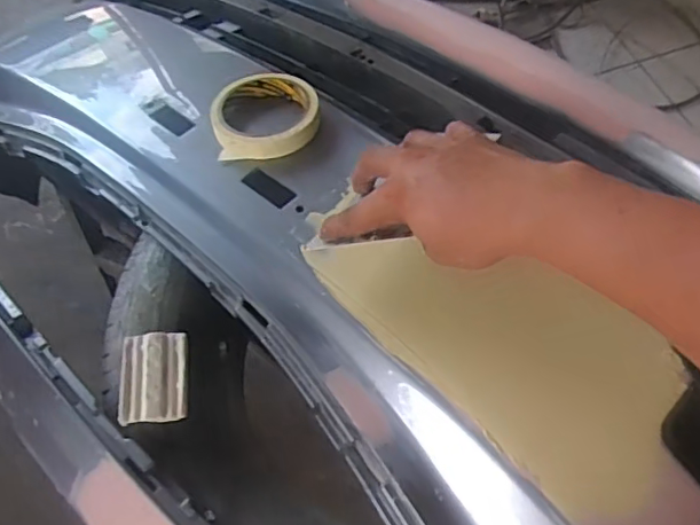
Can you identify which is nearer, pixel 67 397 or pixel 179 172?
pixel 67 397

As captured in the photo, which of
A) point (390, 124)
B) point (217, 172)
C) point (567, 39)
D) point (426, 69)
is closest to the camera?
point (217, 172)

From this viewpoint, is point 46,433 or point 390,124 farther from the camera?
point 390,124

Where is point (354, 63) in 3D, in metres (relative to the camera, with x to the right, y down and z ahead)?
(0.005, -0.211, 0.687)

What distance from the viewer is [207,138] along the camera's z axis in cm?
59.9

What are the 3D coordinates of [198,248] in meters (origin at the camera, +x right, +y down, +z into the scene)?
(-0.127, -0.012, 0.550)

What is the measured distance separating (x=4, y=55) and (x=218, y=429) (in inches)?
79.83

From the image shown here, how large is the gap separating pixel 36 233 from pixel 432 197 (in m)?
1.478

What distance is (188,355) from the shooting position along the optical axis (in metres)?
0.527

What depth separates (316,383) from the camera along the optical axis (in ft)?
1.547

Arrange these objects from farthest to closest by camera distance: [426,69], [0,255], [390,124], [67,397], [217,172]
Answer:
[0,255] > [426,69] > [390,124] > [217,172] > [67,397]

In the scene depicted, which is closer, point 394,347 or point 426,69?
point 394,347

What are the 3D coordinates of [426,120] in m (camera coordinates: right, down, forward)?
(0.076, -0.140, 0.640)

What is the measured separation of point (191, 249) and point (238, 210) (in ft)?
0.173

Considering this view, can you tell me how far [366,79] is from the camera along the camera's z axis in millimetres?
682

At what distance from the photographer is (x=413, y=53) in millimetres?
735

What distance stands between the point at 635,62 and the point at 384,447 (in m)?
1.906

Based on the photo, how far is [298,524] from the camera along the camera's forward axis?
49.3cm

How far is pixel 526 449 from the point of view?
0.422 m

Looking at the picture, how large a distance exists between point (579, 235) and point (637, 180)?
34.0cm

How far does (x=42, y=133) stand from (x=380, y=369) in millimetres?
447

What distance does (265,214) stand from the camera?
21.05 inches

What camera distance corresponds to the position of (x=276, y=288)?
509 millimetres
